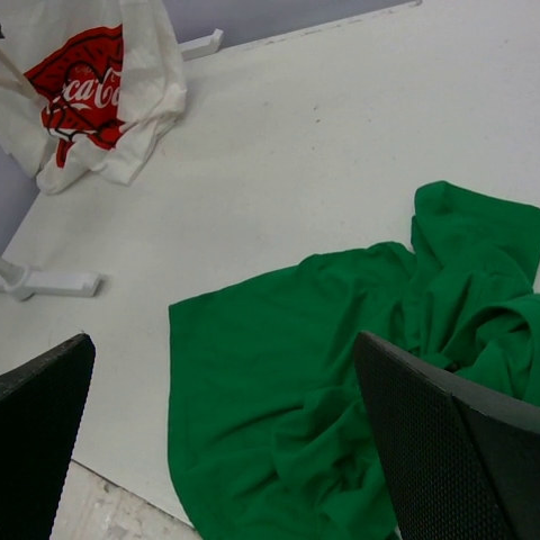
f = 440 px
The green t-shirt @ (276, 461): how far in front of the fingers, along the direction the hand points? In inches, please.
1.1 inches.

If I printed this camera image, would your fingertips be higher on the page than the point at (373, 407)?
Yes.

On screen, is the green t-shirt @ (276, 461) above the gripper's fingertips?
No.

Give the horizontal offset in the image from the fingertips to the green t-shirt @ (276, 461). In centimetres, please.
3.9 centimetres to the right.

